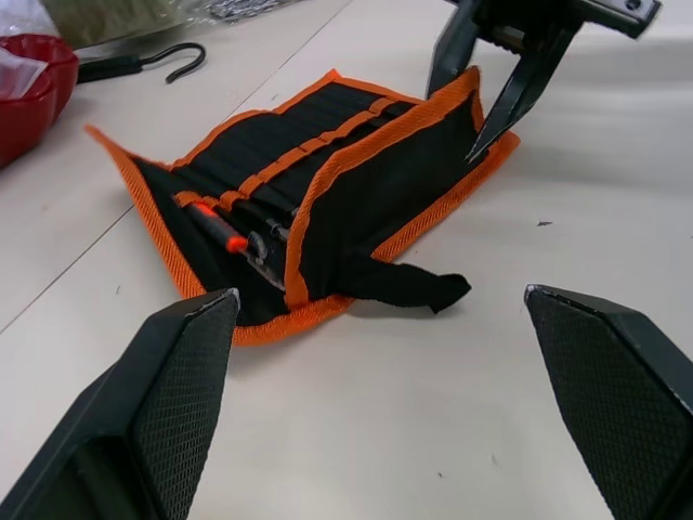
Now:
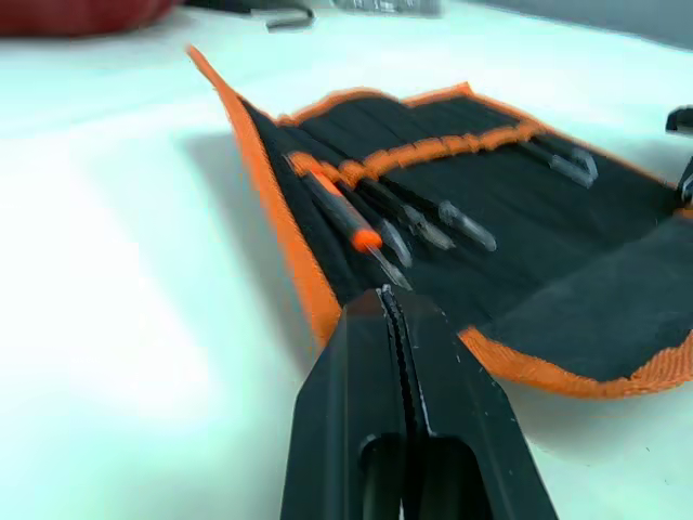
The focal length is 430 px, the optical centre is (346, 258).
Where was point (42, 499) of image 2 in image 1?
out of view
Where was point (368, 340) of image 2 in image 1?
on the gripper
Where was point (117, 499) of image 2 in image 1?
out of view
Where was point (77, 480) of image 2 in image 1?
out of view
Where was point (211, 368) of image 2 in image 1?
out of view
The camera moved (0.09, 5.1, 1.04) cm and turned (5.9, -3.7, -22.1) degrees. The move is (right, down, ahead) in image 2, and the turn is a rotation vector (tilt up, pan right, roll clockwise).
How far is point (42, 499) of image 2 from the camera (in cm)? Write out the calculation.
In image 1: out of view, so can't triangulate
Depth ≈ 8.2 cm
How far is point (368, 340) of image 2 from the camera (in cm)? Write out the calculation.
In image 1: it moves with the camera, so can't triangulate
Depth ≈ 7.0 cm
